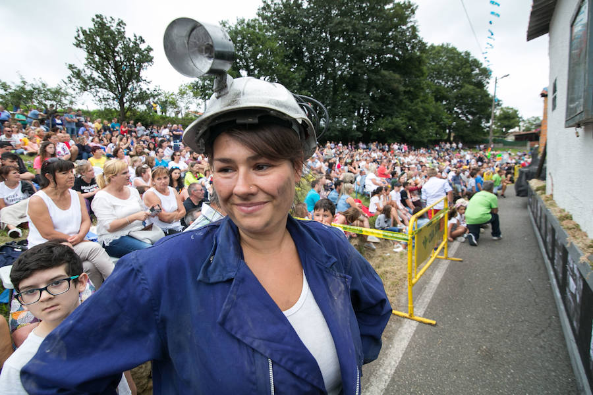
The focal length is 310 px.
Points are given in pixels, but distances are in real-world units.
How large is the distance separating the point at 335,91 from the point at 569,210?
39267 mm

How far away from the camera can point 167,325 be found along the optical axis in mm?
1050

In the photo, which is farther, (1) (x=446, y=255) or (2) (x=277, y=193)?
(1) (x=446, y=255)

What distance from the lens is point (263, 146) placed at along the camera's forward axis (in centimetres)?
113

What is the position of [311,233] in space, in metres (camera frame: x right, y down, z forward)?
(0.07, 0.18, 1.56)

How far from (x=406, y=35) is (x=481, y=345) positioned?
151 ft

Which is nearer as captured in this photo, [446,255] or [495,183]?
[446,255]

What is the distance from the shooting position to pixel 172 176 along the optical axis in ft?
23.7

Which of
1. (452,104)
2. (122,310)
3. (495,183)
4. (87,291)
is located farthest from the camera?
(452,104)

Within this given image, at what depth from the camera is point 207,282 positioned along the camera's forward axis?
43.6 inches

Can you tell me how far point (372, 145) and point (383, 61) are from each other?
14.1m

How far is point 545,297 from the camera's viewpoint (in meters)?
5.03

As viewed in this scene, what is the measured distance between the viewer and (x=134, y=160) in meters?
9.03

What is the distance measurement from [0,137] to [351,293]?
529 inches

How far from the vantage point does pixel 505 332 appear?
4137mm

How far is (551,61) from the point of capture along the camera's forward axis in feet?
28.5

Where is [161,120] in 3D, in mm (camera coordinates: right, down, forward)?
(-14579, -8305, 33812)

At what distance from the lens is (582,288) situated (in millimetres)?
3213

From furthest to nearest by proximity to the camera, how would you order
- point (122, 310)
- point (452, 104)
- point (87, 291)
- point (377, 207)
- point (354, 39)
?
point (452, 104) → point (354, 39) → point (377, 207) → point (87, 291) → point (122, 310)

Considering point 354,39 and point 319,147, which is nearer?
point 319,147

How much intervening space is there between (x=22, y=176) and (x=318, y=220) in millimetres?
5946

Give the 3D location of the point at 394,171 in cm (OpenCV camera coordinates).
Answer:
(493, -131, 1576)

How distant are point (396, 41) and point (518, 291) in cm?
4331
